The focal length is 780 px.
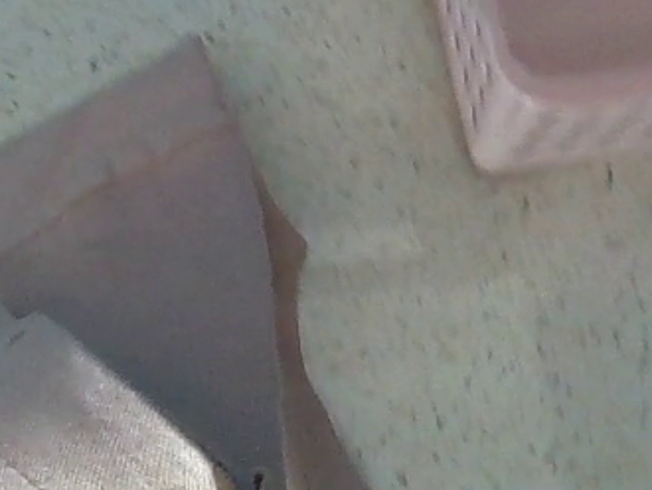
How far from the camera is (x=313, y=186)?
0.952 feet

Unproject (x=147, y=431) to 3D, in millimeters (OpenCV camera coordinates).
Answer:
(-47, 49, 199)

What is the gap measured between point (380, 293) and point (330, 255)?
0.073 feet

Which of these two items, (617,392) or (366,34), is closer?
(617,392)

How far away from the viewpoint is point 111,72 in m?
0.304

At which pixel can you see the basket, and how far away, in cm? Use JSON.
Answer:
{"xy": [637, 107], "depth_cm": 22.9}

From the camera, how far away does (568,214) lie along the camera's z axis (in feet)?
0.943

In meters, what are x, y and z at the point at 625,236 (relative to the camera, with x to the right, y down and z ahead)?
(0.105, -0.003, 0.285)

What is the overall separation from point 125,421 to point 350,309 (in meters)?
0.100

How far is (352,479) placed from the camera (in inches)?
10.18

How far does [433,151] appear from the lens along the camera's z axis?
0.967ft

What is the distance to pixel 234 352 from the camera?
0.262m

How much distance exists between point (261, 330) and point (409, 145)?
9.1 centimetres

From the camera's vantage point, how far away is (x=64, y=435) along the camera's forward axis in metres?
0.206

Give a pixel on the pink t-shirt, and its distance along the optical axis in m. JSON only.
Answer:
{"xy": [105, 251], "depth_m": 0.274}

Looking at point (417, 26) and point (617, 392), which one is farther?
point (417, 26)

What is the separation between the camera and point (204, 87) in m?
0.297

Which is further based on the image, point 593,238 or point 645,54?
point 645,54

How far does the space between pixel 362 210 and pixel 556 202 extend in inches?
2.73
